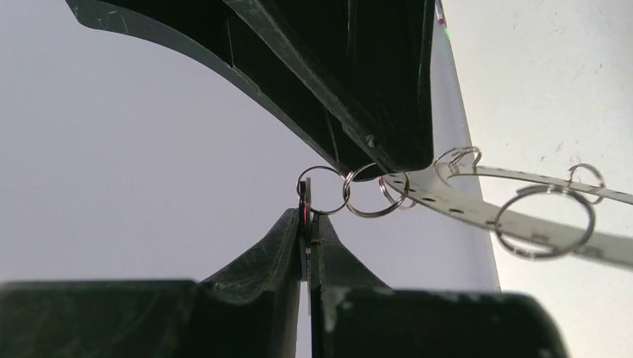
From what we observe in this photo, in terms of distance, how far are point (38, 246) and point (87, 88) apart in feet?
0.879

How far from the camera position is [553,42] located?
491 millimetres

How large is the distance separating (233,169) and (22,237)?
0.326 meters

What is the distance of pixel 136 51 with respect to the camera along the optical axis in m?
0.665

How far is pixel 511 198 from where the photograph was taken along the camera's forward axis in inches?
23.11

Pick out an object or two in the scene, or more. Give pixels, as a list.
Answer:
- flat grey keyring (462, 205)
- thin silvery key (307, 200)

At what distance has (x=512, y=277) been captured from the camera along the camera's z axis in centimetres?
59.6

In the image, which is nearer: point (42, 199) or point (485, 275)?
point (42, 199)

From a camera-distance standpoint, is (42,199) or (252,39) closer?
(252,39)

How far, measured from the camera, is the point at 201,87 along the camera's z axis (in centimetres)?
67.0

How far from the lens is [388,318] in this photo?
31 millimetres

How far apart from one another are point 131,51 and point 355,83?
69.1 cm

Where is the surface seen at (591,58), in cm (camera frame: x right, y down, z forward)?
(33.0, -14.5, 43.7)

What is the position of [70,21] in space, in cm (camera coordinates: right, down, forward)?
(-43.9, -28.2, 66.0)

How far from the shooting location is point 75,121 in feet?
2.016

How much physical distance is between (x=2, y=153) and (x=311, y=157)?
492 millimetres

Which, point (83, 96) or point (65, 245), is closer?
point (65, 245)

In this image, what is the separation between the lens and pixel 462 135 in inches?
28.55
